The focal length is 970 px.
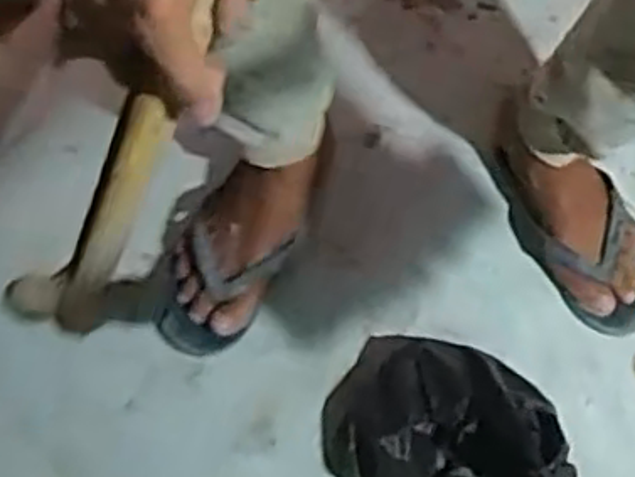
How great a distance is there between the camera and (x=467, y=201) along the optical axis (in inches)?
40.32

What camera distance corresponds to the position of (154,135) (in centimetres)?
48.8

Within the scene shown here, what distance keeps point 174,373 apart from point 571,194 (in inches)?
16.95

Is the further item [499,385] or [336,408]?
[336,408]

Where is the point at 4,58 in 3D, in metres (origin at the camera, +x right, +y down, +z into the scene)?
(-0.345, -0.198, 1.105)

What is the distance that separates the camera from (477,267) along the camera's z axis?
3.259ft

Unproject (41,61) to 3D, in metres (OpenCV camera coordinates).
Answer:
(-0.308, -0.197, 1.117)

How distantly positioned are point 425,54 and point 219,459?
0.492 metres

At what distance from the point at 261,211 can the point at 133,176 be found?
1.464ft

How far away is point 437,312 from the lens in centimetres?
97.6

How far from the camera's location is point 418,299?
982 millimetres

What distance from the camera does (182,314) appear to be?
961 mm

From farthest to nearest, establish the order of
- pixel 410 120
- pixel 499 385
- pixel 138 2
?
pixel 410 120 → pixel 499 385 → pixel 138 2

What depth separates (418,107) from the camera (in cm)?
106.3

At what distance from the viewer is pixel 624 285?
3.126ft

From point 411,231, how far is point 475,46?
0.750 feet

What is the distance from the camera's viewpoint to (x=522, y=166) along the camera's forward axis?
1004mm

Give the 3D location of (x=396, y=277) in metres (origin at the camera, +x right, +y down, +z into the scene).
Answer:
(0.082, 0.040, 0.996)

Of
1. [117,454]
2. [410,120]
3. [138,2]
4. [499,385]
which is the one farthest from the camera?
[410,120]

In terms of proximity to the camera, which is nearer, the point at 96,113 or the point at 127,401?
the point at 127,401

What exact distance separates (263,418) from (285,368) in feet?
0.180

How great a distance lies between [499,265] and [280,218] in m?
0.233

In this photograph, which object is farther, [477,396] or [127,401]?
[127,401]
